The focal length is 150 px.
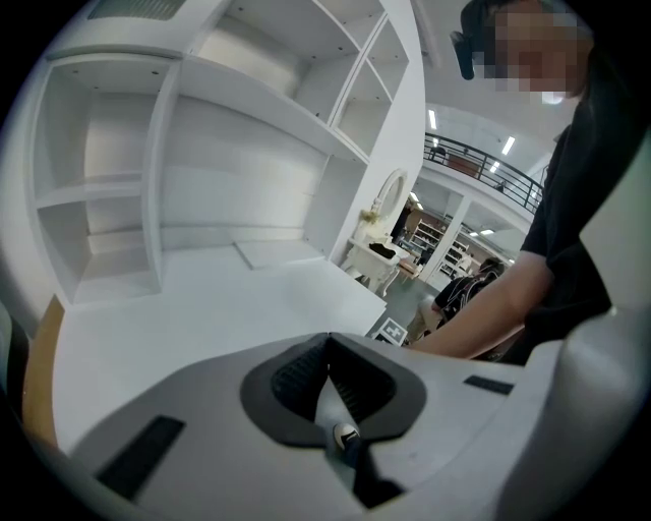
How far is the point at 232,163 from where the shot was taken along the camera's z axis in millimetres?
421

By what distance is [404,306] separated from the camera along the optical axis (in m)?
2.177

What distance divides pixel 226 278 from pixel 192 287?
101 millimetres

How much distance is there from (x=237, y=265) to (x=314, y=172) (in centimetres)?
54.9

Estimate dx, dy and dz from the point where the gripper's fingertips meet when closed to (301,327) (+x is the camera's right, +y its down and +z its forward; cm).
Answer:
(-7.1, 12.0, 26.8)

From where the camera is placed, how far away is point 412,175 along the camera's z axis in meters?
1.724

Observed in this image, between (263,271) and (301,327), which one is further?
(263,271)

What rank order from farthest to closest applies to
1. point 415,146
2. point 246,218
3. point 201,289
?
point 415,146 > point 246,218 > point 201,289

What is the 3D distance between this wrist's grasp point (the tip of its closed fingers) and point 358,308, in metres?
0.450

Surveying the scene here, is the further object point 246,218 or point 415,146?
point 415,146

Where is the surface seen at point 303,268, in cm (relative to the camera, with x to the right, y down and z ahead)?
(-9.2, 3.1, 63.5)

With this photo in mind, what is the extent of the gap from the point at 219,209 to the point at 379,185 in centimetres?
124.6

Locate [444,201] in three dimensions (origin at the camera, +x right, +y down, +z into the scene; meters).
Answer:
(3.256, -1.620, 3.474)

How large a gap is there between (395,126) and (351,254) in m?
1.122

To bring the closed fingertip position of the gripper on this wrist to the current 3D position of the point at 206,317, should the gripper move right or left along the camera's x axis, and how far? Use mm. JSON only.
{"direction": "left", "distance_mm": 278}

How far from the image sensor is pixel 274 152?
0.498 meters

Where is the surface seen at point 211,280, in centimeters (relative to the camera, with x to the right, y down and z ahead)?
(-33.1, 5.7, 38.3)

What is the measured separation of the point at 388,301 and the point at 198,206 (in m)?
2.320

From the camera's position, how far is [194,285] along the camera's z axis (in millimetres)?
342

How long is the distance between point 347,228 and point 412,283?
2737 millimetres

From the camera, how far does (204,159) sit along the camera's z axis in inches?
13.79

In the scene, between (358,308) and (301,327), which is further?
(358,308)

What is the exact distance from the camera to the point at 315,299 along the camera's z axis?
49.1 cm

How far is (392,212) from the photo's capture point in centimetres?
170.7

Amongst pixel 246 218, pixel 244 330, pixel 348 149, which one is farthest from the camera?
pixel 246 218

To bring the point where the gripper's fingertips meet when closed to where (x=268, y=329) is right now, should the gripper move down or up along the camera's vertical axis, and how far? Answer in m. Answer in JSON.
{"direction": "down", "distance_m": 0.110}

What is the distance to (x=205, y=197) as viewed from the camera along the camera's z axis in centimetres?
42.0
